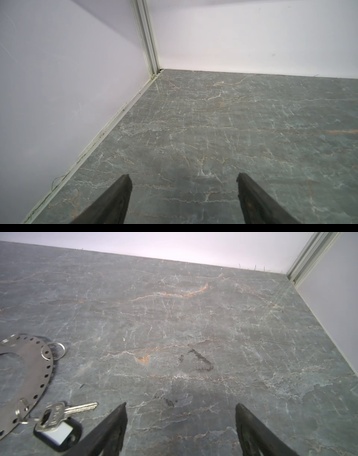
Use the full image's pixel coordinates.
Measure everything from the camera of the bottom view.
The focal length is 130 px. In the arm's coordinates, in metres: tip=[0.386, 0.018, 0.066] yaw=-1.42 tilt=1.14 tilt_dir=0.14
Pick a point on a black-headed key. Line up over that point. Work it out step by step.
Black-headed key: pixel (57, 433)
Going straight down, the gripper lands at: (178, 422)
Error right in the image ≈ -0.123 m
Error up in the image ≈ -0.008 m
Image right, in the arm's axes = (cos(yaw), sin(yaw)) = (cos(-1.42), sin(-1.42)) = (0.150, -0.989)
Image up, in the arm's axes = (-sin(yaw), cos(yaw)) = (0.989, 0.150)
Move = error right · image right + error up · image up = -0.123 · (0.150, -0.989) + (-0.008) · (0.989, 0.150) = (-0.026, 0.120) m
Goal = tip + move = (0.386, 0.018) + (-0.026, 0.120) = (0.360, 0.138) m
Distance to move = √((-0.026)² + 0.120²) = 0.123 m
Lined up to begin with (within 0.02 m)? 0.123 ≥ 0.02, so no
